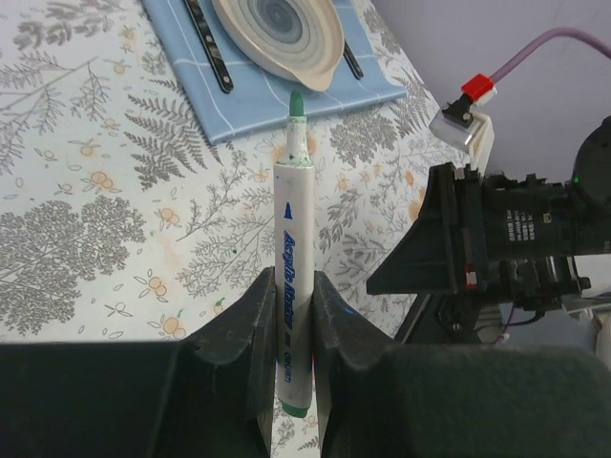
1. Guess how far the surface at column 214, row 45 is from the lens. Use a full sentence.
Measured from the camera, the surface at column 214, row 45 is 38.7 cm away.
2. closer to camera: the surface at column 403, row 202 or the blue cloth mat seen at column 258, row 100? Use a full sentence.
Looking at the surface at column 403, row 202 and the blue cloth mat seen at column 258, row 100, what sits nearer the lens is the blue cloth mat seen at column 258, row 100.
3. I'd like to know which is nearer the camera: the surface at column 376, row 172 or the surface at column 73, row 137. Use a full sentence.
Of the two, the surface at column 376, row 172 and the surface at column 73, row 137, the one nearest the camera is the surface at column 73, row 137.
